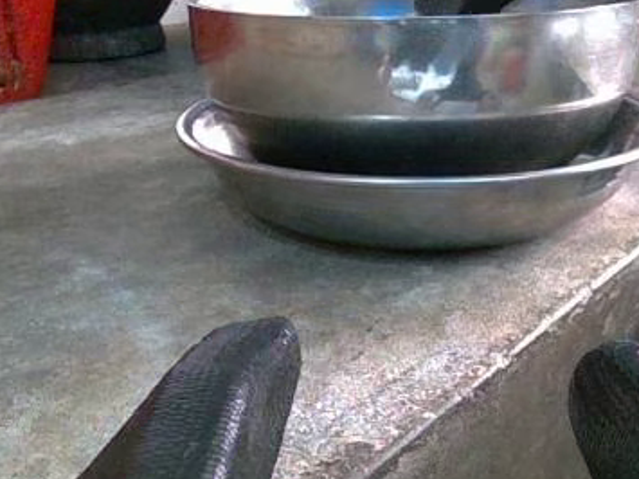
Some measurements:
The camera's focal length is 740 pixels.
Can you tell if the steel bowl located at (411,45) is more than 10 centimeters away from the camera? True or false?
true
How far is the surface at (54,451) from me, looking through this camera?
Its depth is about 14.5 centimeters.
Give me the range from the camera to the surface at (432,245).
About 20.7 centimeters from the camera.
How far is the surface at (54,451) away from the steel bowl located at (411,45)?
Straight line: 12.1 centimeters.
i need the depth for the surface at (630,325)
Estimated at 22.0 centimeters.
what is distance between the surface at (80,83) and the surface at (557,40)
Around 35.6 centimeters.
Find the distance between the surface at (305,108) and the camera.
Roughly 20.1 centimeters.
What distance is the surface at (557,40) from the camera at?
Looks like 18.9 centimeters.
